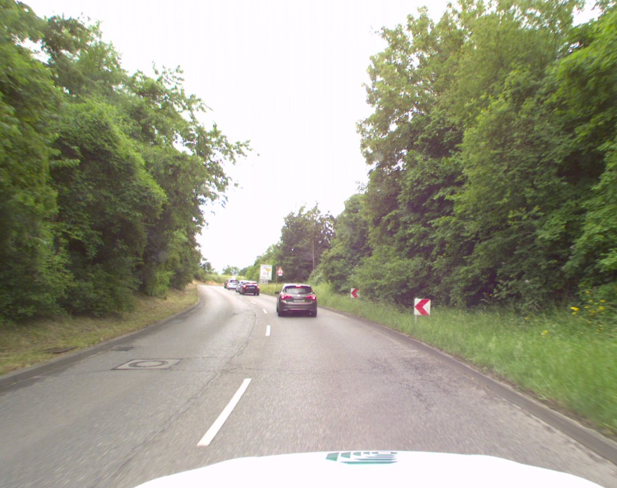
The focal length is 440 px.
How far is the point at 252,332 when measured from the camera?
13.9 meters

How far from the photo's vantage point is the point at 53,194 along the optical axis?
9.14 metres

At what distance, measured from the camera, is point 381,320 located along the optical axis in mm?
14873

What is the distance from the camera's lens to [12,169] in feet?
28.2

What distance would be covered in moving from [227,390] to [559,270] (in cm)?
801

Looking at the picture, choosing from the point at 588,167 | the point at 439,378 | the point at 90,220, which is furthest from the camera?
the point at 90,220

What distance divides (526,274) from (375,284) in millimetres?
10824

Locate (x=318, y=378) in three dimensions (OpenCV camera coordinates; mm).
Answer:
(191, 2155, 6982)

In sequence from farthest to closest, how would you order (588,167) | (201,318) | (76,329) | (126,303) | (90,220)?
(201,318) > (126,303) > (90,220) > (76,329) > (588,167)

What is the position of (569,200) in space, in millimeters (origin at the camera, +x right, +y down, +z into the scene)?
(5943, -984, 9495)

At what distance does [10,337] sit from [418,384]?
915 centimetres

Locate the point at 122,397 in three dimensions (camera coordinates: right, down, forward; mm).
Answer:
(-2505, 2091, 6175)

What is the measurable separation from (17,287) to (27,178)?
4.03 m

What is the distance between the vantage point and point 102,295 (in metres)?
14.9

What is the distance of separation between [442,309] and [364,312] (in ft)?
11.4

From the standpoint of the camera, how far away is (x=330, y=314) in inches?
862

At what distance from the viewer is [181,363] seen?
8.79 m

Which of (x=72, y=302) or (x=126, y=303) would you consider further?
(x=126, y=303)

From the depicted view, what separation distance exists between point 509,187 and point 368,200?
1243 cm

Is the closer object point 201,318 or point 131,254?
point 131,254

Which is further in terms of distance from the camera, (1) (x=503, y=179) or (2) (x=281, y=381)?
(1) (x=503, y=179)

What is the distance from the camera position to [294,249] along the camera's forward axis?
70710 mm

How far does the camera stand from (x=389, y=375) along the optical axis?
7145mm
